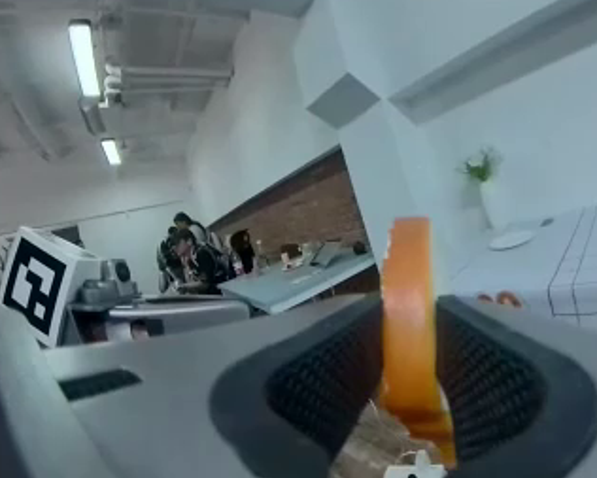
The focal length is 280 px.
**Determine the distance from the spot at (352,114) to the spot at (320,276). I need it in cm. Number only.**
87

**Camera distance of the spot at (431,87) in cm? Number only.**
107

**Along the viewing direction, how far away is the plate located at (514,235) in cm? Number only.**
80

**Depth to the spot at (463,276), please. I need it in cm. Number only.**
72

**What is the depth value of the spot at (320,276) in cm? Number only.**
159

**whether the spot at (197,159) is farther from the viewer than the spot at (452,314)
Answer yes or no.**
yes

